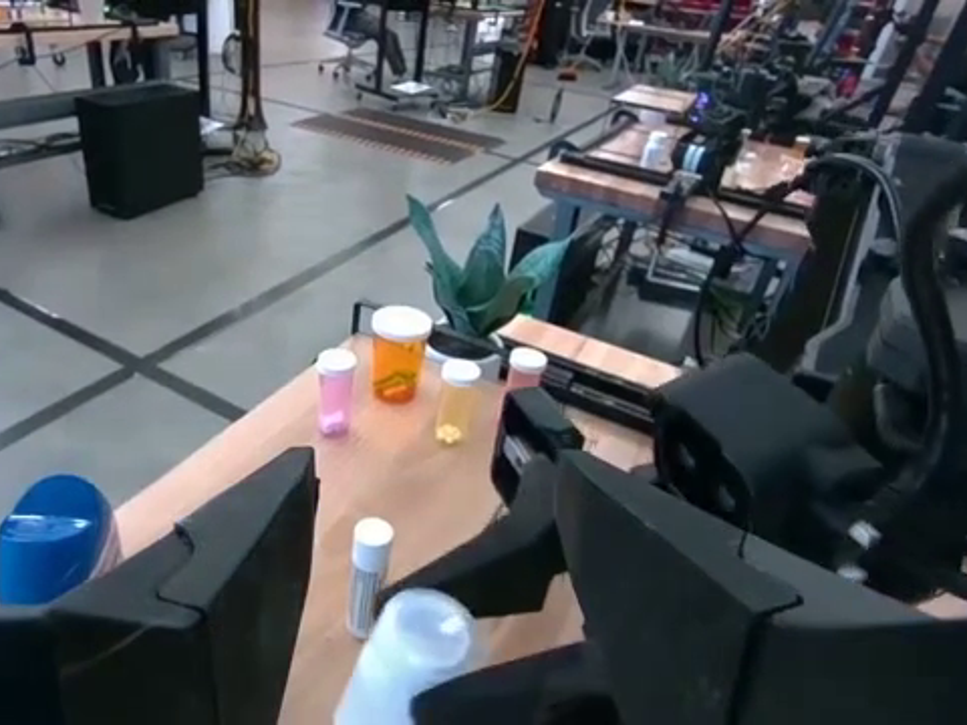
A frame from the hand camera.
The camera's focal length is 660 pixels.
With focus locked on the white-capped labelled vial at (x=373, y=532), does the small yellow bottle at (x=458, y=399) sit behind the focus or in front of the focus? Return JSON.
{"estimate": "behind the focus"}
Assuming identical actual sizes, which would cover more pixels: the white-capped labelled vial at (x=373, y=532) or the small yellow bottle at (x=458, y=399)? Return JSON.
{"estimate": "the white-capped labelled vial"}
